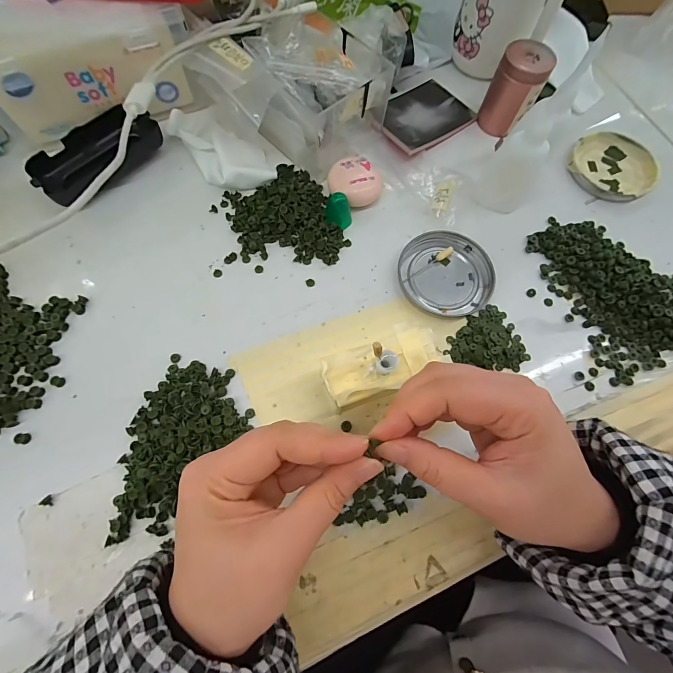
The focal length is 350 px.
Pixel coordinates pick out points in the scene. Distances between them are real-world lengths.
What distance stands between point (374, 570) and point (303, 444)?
0.129 meters

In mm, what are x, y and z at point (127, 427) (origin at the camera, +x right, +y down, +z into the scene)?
(-146, 63, 246)

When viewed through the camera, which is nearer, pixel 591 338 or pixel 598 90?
pixel 591 338

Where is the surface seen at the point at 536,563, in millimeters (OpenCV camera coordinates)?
(108, 123, 192)

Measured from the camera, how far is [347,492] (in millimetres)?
170

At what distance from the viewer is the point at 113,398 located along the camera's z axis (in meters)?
0.257

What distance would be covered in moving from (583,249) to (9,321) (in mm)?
467

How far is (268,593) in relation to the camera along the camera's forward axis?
0.150 metres

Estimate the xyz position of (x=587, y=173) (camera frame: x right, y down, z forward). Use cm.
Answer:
(24.8, -16.0, 34.9)

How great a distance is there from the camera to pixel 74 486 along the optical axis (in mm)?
238

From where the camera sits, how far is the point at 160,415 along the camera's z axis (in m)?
0.247

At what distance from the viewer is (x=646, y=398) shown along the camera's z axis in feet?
0.882

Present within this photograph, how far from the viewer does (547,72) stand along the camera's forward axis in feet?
1.006

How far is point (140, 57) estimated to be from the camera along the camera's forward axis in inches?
11.83

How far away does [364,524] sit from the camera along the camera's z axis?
23.7 cm

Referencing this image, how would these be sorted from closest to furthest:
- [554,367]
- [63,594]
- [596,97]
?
[63,594], [554,367], [596,97]

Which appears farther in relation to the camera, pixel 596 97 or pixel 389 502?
pixel 596 97

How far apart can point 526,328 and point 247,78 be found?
0.966ft

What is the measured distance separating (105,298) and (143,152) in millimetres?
147

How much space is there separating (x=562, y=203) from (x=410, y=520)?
0.317 meters

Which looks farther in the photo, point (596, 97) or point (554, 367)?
point (596, 97)

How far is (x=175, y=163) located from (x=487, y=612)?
19.52 inches

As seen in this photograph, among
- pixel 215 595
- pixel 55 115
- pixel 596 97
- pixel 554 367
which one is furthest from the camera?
pixel 596 97
